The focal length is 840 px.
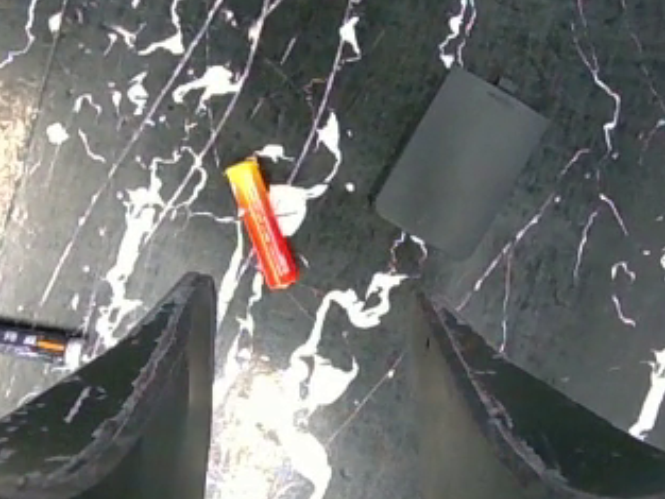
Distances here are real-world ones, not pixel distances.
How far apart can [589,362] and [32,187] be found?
0.20 m

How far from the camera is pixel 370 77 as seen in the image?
0.902 ft

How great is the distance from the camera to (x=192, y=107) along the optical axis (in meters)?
0.28

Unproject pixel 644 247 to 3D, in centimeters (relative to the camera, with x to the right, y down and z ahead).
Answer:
(10.8, -0.1, 28.7)

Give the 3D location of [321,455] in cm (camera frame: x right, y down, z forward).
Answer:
(-0.4, 7.2, 29.6)

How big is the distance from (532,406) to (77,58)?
0.735ft

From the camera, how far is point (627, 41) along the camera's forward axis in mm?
275

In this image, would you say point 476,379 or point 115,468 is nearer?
point 115,468

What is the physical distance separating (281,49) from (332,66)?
0.058ft

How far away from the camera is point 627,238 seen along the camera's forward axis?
286mm

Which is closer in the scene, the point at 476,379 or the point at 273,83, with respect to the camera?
the point at 476,379

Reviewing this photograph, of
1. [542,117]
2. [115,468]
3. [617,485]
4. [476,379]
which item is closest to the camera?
[617,485]

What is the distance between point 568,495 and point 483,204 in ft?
0.81

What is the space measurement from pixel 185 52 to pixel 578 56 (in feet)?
0.43

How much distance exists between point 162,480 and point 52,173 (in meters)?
0.23

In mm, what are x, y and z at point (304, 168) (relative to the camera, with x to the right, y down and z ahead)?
(-9, -27, 279)

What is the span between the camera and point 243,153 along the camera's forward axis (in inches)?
10.94

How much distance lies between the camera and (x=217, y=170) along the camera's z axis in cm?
27.8

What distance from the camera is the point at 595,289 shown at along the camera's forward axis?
28.9 centimetres

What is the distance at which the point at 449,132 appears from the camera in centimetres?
27.3

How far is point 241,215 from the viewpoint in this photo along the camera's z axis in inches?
11.06

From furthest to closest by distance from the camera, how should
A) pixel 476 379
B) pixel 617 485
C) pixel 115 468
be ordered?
pixel 476 379, pixel 115 468, pixel 617 485

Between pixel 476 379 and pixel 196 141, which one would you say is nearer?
pixel 476 379
